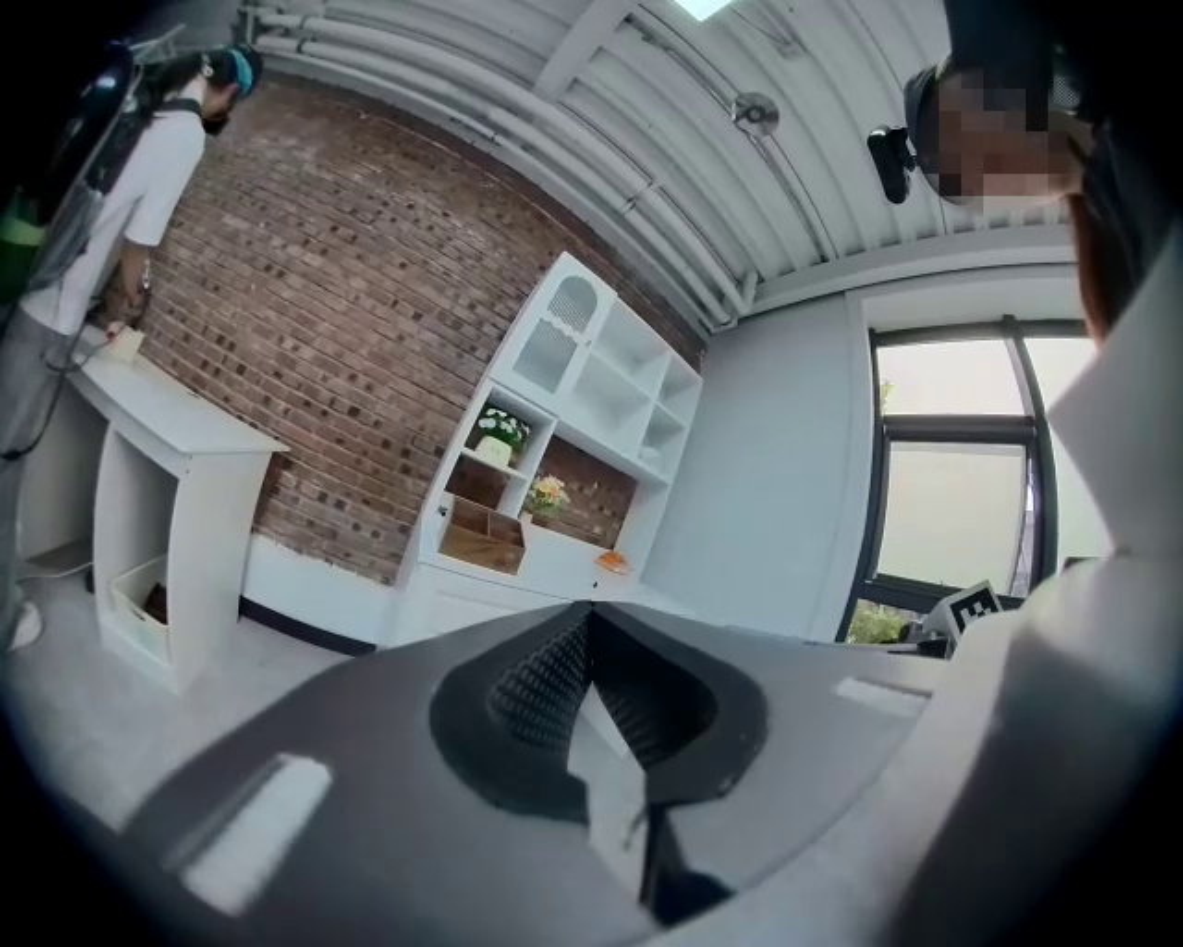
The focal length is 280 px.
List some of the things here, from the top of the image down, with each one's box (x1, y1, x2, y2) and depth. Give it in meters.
white shelf cabinet: [386, 253, 701, 646]; 1.072 m
white flower pot: [475, 437, 512, 468]; 0.965 m
yellow flower bouquet: [525, 475, 569, 514]; 1.072 m
brown wooden box: [440, 498, 525, 575]; 0.599 m
white desk: [381, 514, 693, 646]; 0.527 m
orange decorative object: [597, 551, 632, 575]; 1.358 m

